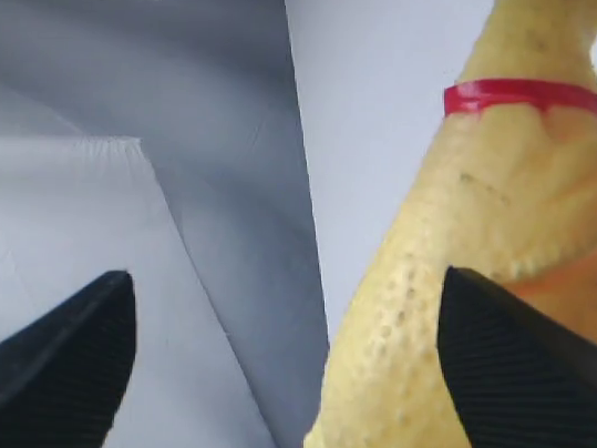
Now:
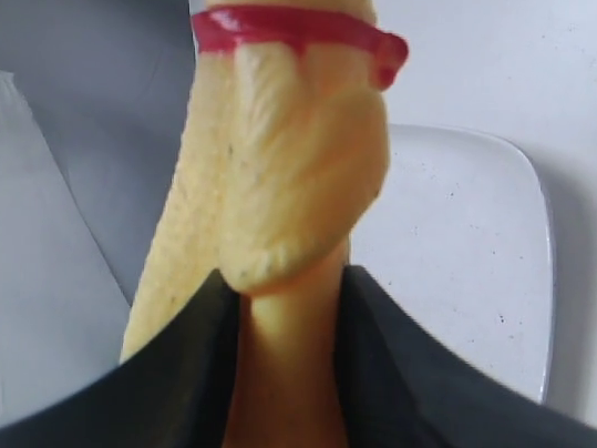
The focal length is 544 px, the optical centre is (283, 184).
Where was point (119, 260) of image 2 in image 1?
[226, 311]
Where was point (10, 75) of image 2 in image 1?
[137, 141]
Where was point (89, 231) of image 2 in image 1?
[200, 282]
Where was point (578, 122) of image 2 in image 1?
out of view
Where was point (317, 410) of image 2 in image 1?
moved
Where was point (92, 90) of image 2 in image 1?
[205, 152]
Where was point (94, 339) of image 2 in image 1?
[204, 388]
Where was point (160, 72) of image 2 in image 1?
[264, 134]
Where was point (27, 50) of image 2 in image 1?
[151, 118]
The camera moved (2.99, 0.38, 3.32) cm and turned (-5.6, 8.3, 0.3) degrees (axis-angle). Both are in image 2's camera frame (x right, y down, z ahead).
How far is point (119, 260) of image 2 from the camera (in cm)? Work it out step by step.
Match in image 1: (226, 311)
Lens distortion: small
Corrected for the turn = (226, 311) rotated by (5.6, -8.3, -0.3) degrees = (147, 259)
Disparity in x = 147 - 119 = 28 px
Pixels from centre = 147 - 283 = -136 px
Depth = (focal length * move right - pixels from centre * move ahead) / disparity = (544 * 2.99 - (-136) * 3.32) / 28 = (1626.56 - (-451.52)) / 28 = 2078.08 / 28 = 74.2 cm
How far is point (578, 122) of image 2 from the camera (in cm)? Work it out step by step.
Match in image 1: out of view, so can't triangulate
Depth by eye: about 26.8 cm
